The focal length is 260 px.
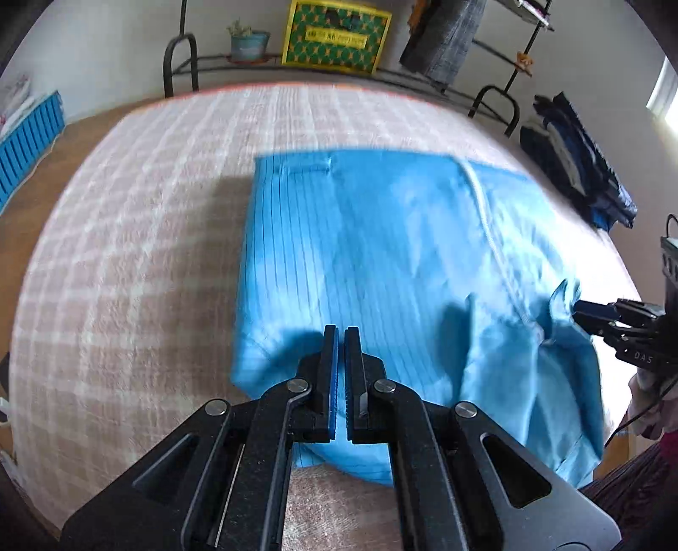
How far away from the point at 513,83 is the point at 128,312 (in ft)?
5.549

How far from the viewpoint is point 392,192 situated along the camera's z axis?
0.178m

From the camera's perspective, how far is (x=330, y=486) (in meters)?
0.109

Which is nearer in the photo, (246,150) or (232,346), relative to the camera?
(232,346)

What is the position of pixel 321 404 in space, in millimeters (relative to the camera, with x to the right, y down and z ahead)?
(-5, 41, 71)

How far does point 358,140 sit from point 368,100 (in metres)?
0.166

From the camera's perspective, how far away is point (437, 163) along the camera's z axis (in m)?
0.202

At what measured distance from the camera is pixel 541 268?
17.5 centimetres

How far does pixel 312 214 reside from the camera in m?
0.161

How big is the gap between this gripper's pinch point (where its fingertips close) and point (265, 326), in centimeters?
3.8

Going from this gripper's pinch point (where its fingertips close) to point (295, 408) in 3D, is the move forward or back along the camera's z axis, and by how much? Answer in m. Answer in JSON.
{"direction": "back", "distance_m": 0.060}

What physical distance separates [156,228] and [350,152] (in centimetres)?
17.5

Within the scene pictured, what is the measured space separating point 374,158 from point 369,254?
9.2 cm

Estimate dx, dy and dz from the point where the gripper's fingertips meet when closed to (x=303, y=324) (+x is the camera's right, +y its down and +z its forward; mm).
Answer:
(-17, -7, -5)

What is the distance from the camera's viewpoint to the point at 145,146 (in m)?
0.244

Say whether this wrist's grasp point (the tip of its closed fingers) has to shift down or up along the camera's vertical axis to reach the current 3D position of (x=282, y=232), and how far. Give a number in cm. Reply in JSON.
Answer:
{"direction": "up", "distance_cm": 5.6}

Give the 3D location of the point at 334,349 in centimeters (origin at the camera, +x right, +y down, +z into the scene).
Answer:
(-0.2, 3.2, 10.1)

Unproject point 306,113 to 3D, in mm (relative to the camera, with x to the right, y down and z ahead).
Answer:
(-45, -214, 312)

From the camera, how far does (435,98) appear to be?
883 mm

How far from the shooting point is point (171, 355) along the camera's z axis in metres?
0.132

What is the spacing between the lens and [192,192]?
0.679 feet

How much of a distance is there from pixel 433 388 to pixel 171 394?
0.148 m

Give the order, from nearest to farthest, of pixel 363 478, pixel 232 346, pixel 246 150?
pixel 363 478, pixel 232 346, pixel 246 150

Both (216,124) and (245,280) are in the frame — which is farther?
(216,124)

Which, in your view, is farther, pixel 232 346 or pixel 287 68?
pixel 287 68

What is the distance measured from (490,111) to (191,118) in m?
1.421

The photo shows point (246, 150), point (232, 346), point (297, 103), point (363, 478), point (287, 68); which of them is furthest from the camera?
point (287, 68)
